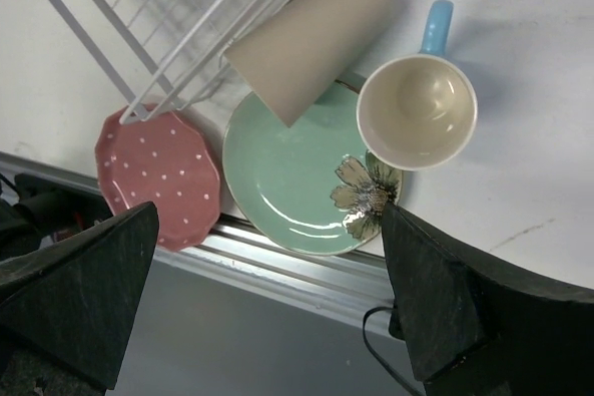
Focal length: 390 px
To set a block down between the light-blue cup at [417, 111] and the beige cup at [294, 55] in the image, which side of the light-blue cup at [417, 111] should it go on, left or right?
Answer: left
If I nudge the light-blue cup at [417, 111] closer to the beige cup at [294, 55], which way does it travel in the photo, left or right?
Answer: left
Should a planner that only sees the left half of the picture be able to grasp the pink dotted scalloped plate at [158, 161]?
Answer: yes
Turning the picture 90 degrees clockwise into portrait, which half would hold the pink dotted scalloped plate at [158, 161], the top or bottom?
Answer: top
